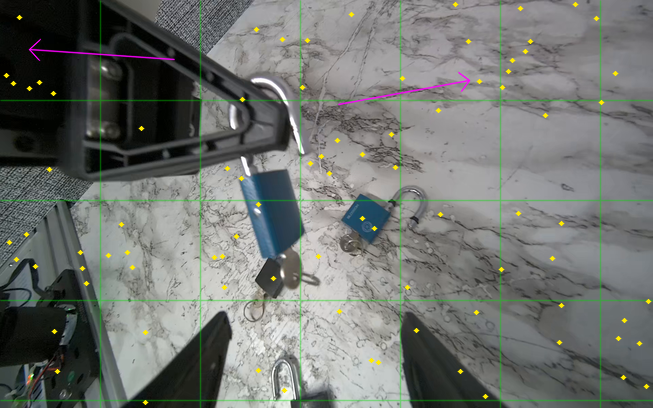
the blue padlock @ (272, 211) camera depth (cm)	10
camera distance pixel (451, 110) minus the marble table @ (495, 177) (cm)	4
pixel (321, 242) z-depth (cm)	25
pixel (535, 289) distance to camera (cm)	17
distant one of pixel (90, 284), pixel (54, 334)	pixel (90, 284)
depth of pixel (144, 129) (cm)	10
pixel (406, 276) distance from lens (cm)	21
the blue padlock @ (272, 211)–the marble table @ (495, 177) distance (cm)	22
